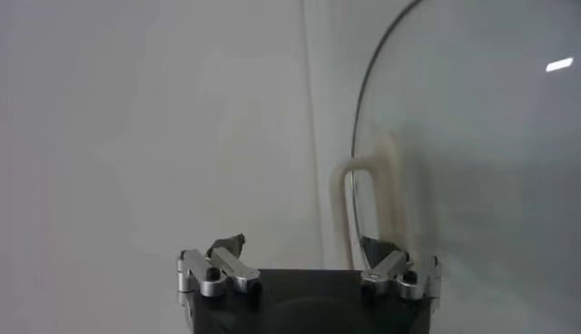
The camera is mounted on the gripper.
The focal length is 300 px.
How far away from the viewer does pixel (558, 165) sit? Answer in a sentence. It's roughly 13 cm from the lens.
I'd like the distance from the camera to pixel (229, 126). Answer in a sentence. It's 54 cm away.
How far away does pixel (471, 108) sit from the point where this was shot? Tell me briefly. 17 cm from the camera.
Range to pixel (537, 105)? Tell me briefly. Depth: 13 cm.
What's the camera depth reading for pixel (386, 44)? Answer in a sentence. Pixel (386, 44) sits about 25 cm away.
